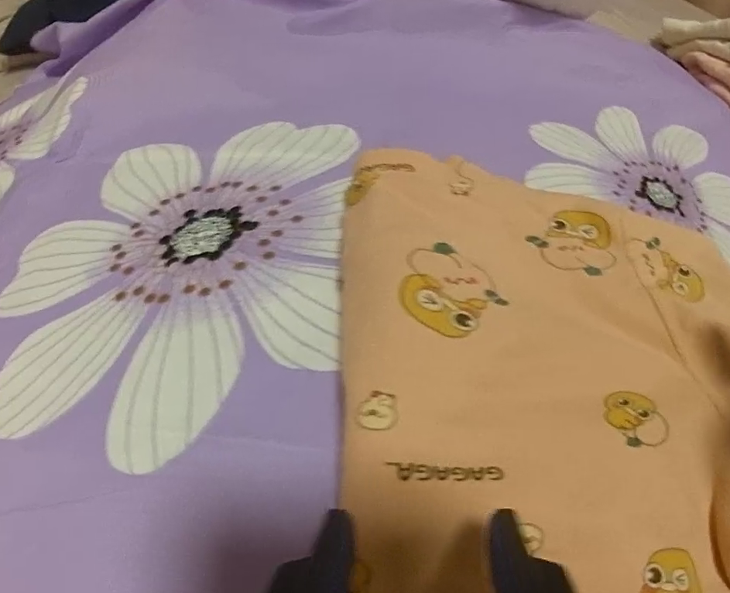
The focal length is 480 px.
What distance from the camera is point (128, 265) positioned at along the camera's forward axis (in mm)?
234

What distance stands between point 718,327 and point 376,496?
162 millimetres

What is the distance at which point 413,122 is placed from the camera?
34.5 centimetres

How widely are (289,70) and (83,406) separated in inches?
12.50

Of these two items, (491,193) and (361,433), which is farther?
(491,193)

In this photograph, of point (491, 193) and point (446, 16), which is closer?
point (491, 193)

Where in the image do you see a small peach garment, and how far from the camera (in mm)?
(530,365), 171 mm

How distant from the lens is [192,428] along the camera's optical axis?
17.4cm

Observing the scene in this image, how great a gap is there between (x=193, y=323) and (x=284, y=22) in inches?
13.69

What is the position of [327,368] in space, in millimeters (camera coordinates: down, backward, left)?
(30, -197, 16)

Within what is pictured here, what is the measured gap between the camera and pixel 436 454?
0.144 metres

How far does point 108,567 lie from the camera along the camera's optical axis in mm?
134

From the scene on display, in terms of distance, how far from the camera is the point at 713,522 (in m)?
0.130

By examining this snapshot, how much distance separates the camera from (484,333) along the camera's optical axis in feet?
0.588

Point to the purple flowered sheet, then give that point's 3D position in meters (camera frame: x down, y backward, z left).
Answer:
(121, 490), at (0.067, -0.154, 0.095)

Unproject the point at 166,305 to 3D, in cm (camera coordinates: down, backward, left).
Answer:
(0.0, -21.6, 9.5)

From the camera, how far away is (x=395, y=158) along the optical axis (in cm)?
24.5

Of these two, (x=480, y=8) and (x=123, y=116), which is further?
(x=480, y=8)

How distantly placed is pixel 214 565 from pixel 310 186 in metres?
0.212
